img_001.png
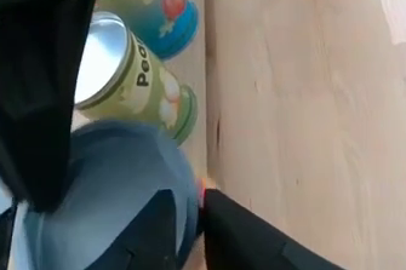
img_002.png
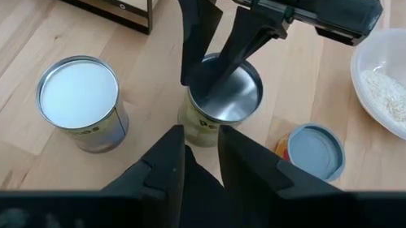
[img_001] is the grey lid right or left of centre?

Left.

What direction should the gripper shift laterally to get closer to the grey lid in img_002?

Right.

